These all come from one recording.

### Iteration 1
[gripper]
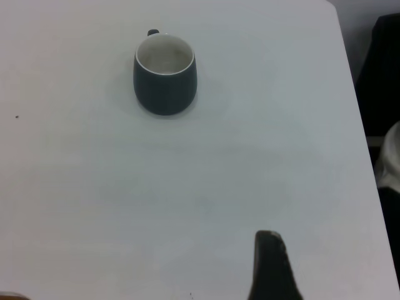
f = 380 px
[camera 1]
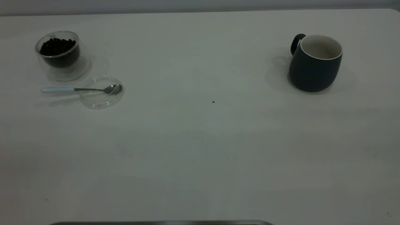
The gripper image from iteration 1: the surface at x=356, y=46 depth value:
92.3 cm

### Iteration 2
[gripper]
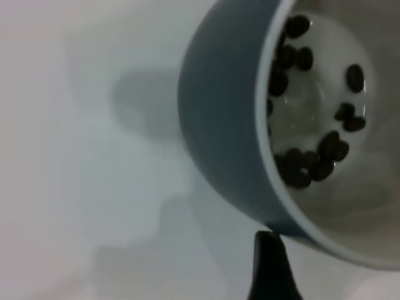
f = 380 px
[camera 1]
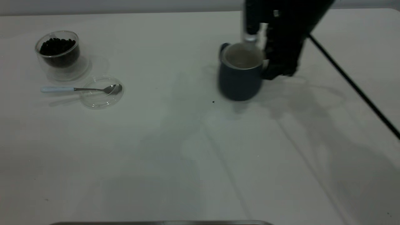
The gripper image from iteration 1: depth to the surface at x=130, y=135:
55.9 cm
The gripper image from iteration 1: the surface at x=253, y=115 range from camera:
59.2 cm
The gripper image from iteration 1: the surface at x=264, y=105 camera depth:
60.4 cm
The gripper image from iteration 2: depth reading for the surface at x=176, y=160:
18.1 cm
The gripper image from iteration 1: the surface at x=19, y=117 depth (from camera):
56.3 cm
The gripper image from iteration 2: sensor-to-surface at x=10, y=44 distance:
16.1 cm
